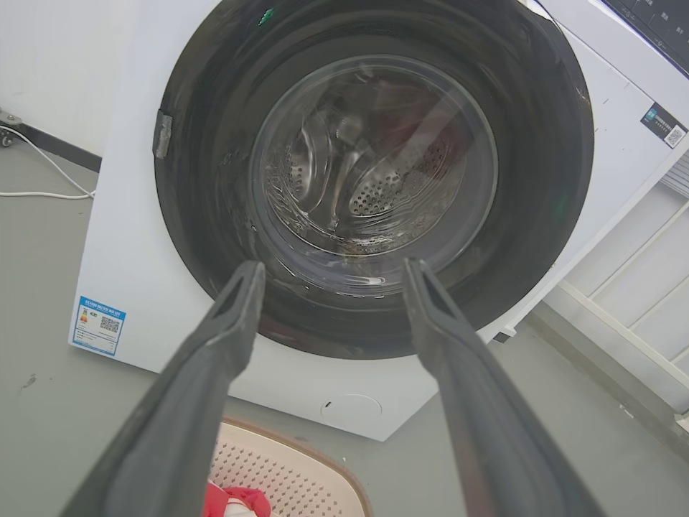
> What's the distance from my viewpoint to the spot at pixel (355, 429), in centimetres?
Approximately 70.1 centimetres.
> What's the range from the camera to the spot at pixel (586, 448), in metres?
1.124 metres from the camera.
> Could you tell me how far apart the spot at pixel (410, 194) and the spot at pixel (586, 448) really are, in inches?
45.7 inches or so.
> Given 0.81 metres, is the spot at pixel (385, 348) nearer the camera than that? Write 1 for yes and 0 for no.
1
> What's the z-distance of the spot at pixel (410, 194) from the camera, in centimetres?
Depth: 48.7 centimetres.
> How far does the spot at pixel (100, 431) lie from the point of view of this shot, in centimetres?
The spot at pixel (100, 431) sits about 51.8 centimetres away.
